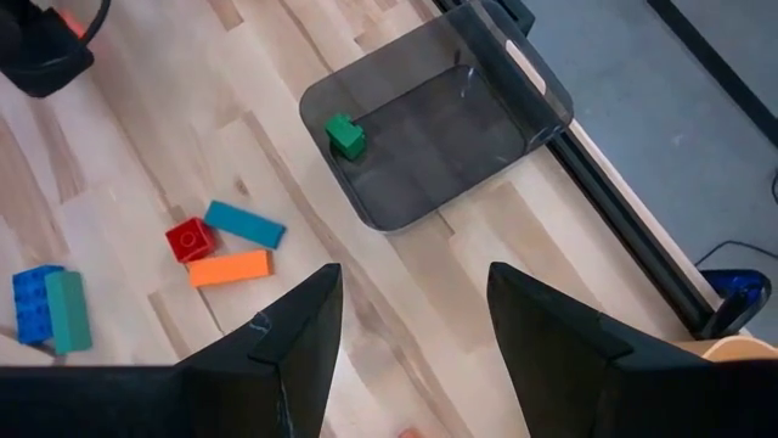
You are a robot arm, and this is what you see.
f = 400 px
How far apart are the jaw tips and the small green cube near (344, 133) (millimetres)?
approximately 273 millimetres
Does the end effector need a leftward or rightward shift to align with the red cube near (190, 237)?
left
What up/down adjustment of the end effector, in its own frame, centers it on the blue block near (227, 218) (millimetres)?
down 75 millimetres
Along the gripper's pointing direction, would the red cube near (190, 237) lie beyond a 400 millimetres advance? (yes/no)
no
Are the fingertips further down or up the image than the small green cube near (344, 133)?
down
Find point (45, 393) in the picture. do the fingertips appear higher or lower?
higher
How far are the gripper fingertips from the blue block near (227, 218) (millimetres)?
approximately 307 millimetres
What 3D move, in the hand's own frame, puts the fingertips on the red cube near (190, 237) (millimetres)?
left 193 millimetres / down 89 millimetres / forward 236 millimetres
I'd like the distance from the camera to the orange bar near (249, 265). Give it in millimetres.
approximately 360 millimetres
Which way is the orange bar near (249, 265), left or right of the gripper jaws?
left
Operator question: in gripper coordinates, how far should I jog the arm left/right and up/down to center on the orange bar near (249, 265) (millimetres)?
left 137 millimetres / down 112 millimetres
